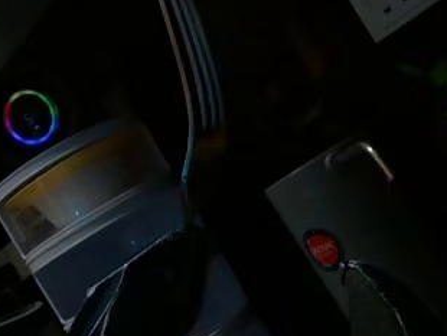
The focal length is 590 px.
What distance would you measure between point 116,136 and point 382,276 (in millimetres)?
640

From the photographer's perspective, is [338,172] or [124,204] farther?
[124,204]

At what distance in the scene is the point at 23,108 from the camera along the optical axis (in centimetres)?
76.1

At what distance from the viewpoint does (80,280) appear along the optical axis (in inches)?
27.25

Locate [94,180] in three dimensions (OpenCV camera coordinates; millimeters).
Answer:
(-156, 16, 696)

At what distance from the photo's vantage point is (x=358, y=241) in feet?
1.806

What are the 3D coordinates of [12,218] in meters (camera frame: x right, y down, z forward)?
(-0.265, 0.063, 0.717)

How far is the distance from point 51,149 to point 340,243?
0.358 meters

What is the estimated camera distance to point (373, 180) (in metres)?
0.552

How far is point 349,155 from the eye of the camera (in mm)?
540

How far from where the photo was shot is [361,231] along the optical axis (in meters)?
0.549

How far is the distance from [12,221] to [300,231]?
0.364m

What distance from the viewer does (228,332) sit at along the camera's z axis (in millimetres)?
702

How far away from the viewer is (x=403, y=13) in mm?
592

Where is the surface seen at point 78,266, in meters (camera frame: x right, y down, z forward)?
(-0.175, 0.117, 0.689)

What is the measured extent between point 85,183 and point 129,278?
0.629 metres

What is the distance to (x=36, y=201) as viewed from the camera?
27.57 inches

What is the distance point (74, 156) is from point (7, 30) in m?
0.262

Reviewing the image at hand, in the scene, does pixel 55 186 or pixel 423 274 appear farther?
pixel 55 186

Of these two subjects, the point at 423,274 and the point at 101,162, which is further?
the point at 101,162

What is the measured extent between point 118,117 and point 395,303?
0.673 meters
